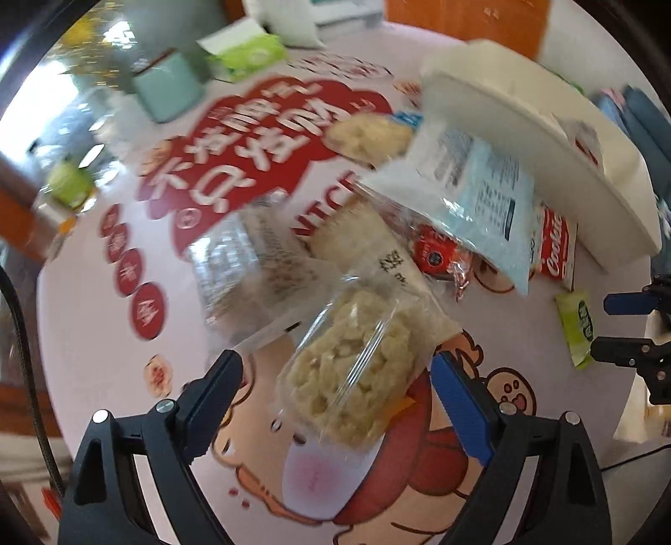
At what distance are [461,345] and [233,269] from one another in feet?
0.551

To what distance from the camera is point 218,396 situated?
0.085 meters

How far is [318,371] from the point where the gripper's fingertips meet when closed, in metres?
0.014

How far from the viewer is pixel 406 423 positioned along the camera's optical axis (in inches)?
6.21

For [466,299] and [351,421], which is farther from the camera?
[466,299]

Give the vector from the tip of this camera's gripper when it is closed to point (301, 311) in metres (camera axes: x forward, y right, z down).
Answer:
(0.026, -0.019, -0.018)

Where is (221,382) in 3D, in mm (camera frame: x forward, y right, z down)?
(89, -44, 38)

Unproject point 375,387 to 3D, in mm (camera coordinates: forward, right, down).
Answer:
(124, 22, 53)

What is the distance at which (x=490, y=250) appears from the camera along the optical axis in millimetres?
135

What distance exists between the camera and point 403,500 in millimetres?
136

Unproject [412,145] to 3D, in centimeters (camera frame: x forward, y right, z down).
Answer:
(15.7, 5.6, -9.8)

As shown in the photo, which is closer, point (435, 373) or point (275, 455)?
point (435, 373)

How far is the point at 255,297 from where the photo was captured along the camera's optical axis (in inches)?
5.87

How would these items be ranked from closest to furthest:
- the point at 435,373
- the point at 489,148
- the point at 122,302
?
the point at 435,373, the point at 489,148, the point at 122,302

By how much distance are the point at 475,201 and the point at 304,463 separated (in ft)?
0.706

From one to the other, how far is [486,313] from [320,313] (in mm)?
129

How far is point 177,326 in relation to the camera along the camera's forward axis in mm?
200

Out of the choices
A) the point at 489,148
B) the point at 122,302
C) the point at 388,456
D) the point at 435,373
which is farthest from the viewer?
the point at 122,302

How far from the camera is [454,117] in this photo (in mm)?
203

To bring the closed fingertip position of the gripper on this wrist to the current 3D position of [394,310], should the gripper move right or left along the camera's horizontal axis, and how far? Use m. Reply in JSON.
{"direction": "right", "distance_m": 0.033}

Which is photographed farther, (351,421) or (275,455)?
(275,455)

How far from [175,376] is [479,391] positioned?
224 mm

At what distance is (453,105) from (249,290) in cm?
25.2

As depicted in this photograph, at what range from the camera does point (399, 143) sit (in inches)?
7.88

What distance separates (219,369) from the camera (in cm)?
9.2

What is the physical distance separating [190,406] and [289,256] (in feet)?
0.353

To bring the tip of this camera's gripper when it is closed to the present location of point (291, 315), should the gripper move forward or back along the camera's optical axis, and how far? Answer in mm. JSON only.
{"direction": "forward", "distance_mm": 25}
